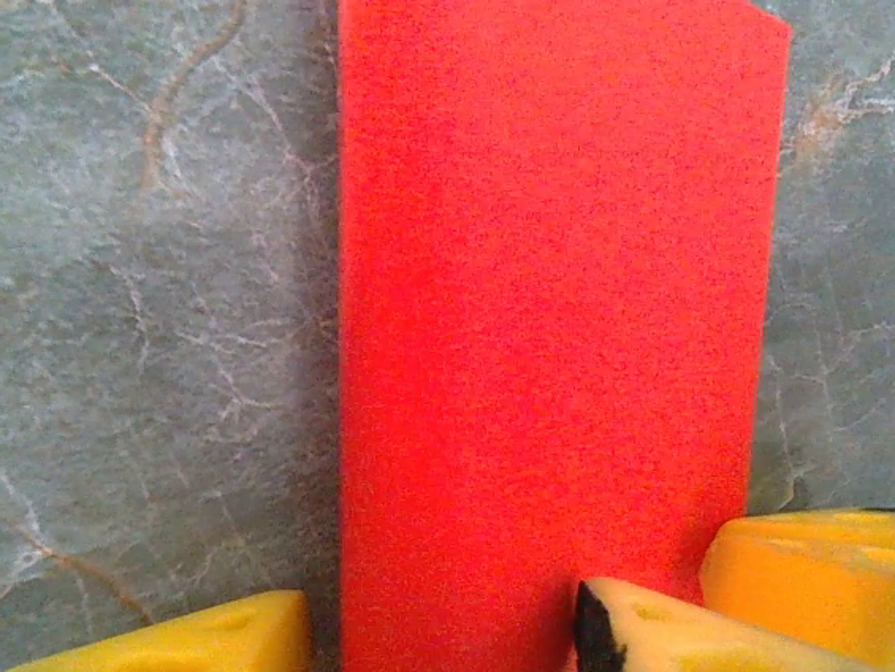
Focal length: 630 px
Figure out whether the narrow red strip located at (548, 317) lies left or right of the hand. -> right
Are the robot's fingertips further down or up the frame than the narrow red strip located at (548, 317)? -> down
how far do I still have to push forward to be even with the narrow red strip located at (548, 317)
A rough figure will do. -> 1 in
